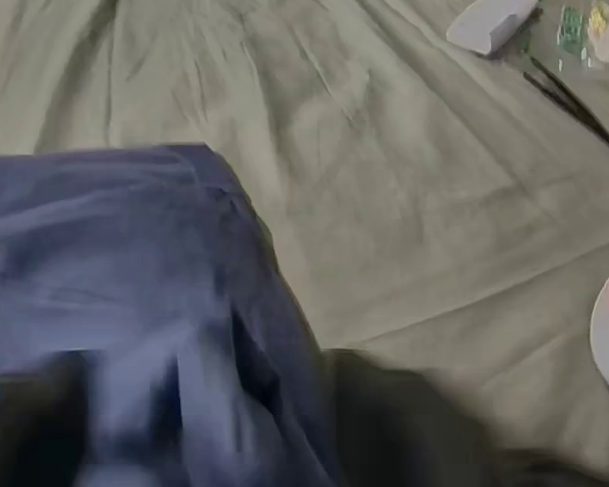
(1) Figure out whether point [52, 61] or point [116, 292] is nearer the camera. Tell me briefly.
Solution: Point [116, 292] is in front.
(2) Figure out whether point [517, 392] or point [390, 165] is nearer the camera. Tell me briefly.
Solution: Point [517, 392] is in front.
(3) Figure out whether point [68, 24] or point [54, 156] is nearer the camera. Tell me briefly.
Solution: Point [54, 156] is in front.
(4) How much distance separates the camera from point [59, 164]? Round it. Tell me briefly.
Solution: About 23 cm from the camera.
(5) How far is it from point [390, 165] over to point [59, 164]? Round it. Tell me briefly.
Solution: I'd say 20 cm.
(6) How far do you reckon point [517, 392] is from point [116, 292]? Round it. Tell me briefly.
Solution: 19 cm or so.
